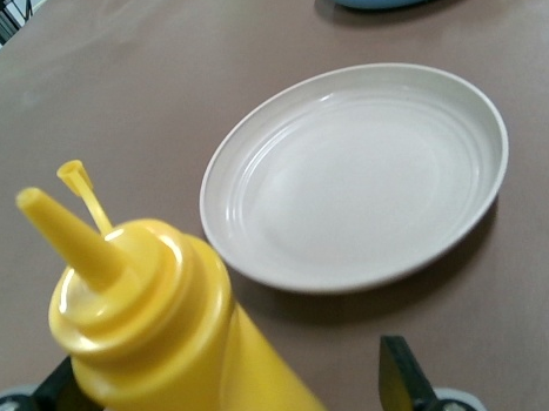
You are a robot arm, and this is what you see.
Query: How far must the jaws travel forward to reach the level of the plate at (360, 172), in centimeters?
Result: roughly 15.3 centimeters
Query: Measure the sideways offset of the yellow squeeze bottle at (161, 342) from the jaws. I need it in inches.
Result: left 0.7 inches
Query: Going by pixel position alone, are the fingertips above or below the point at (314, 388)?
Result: above
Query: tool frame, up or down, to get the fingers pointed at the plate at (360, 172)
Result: up
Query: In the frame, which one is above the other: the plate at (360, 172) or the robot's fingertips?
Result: the plate at (360, 172)
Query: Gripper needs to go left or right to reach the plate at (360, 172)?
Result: right
